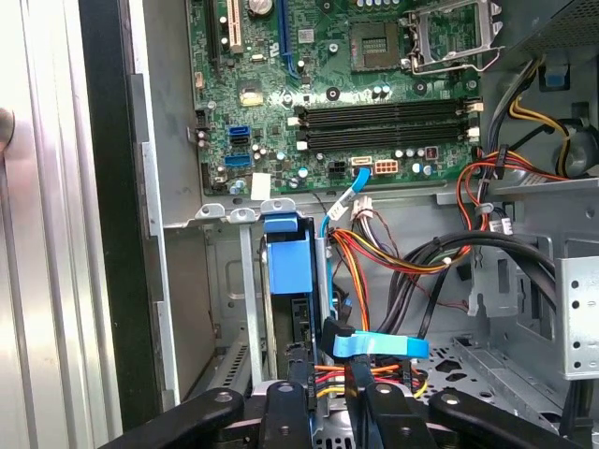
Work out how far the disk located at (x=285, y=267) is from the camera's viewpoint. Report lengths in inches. 7.7 in
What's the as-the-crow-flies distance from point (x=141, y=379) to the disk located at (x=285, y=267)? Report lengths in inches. 3.5 in
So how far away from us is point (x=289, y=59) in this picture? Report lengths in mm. 320 mm
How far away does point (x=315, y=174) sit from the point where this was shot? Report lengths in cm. 33.6 cm
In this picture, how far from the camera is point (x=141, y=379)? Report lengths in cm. 18.1 cm
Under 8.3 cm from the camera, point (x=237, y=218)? no
